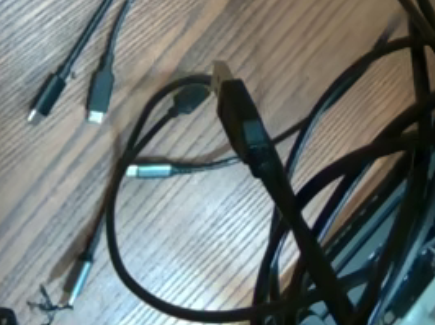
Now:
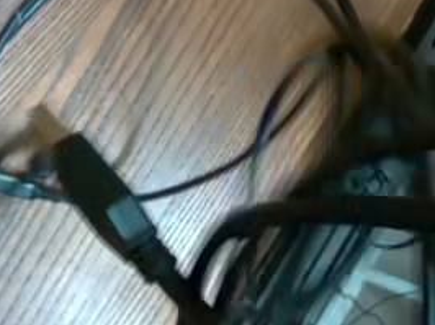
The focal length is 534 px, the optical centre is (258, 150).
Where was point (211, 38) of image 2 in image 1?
[314, 25]
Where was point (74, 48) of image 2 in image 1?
[198, 11]
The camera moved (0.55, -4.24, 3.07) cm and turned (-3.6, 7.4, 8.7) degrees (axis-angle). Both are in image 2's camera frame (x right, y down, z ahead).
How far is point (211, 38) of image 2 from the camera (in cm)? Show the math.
Same point in image 1: (314, 25)
Lens distortion: small
With the camera's turn undone = (314, 25) rotated by (3.6, -7.4, -8.7) degrees = (223, -12)
Disparity in y = -12 - 38 = -50 px
Pixels from centre = -12 - 150 = -162 px
Depth = (focal length * move down - pixels from centre * move ahead) / disparity = (534 * (-4.24) - (-162) * 3.07) / (-50) = (-2264.16 - (-497.34)) / (-50) = -1766.82 / (-50) = 35.3 cm
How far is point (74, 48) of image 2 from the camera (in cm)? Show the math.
Same point in image 1: (198, 11)
Lens distortion: small
With the camera's turn undone = (198, 11) rotated by (3.6, -7.4, -8.7) degrees = (101, -13)
Disparity in y = -13 - 48 = -61 px
Pixels from centre = -13 - 150 = -163 px
Depth = (focal length * move down - pixels from centre * move ahead) / disparity = (534 * (-4.24) - (-163) * 3.07) / (-61) = (-2264.16 - (-500.41)) / (-61) = -1763.75 / (-61) = 28.9 cm
